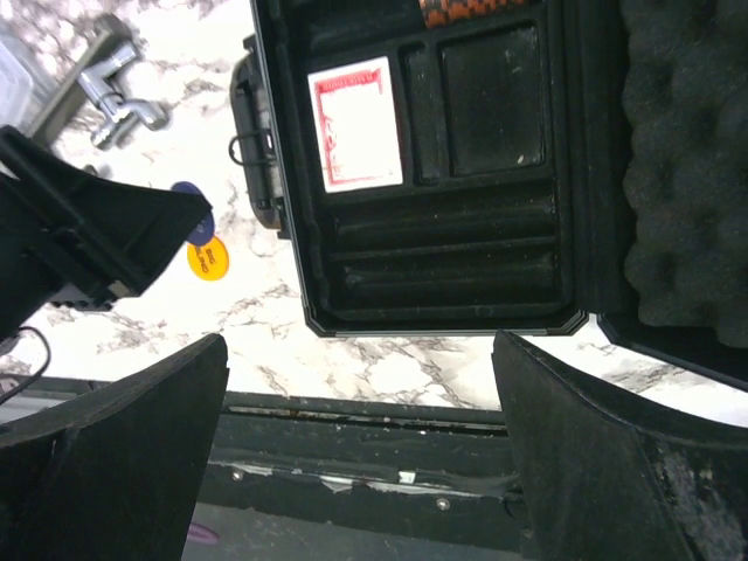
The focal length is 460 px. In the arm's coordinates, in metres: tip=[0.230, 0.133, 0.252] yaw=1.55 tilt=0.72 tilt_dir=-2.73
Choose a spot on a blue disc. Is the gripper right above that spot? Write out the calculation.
Blue disc: at (182, 186)
Where the gripper would land: (469, 248)
Offset right in the image ≈ -0.181 m
Offset up in the image ≈ 0.049 m
Image right, in the arm's axes = (cos(yaw), sin(yaw)) = (cos(1.55), sin(1.55)) = (0.021, 1.000)
Image up, in the arm's axes = (-sin(yaw), cos(yaw)) = (-1.000, 0.021)
Move = offset right · image right + offset up · image up = -0.181 · (0.021, 1.000) + 0.049 · (-1.000, 0.021) = (-0.053, -0.180) m
Goal = tip + move = (0.230, 0.133) + (-0.053, -0.180) = (0.177, -0.047) m
Distance to move = √((-0.053)² + (-0.180)²) = 0.188 m
Lined up (within 0.02 m)? 0.188 ≥ 0.02, so no
